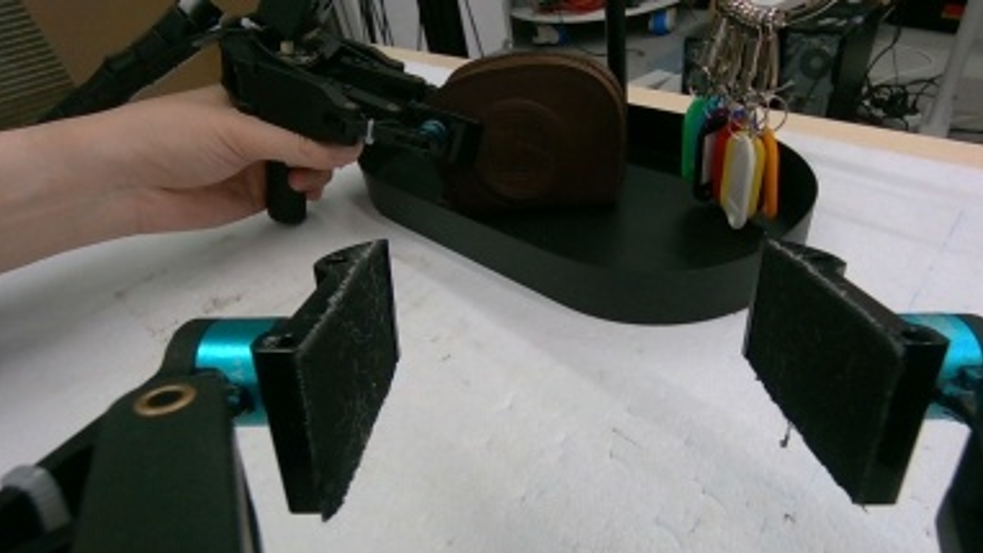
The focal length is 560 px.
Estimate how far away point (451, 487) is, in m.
0.20
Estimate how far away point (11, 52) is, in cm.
196.6
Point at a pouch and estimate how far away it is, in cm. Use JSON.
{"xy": [544, 96], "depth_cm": 29.3}
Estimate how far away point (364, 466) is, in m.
0.21
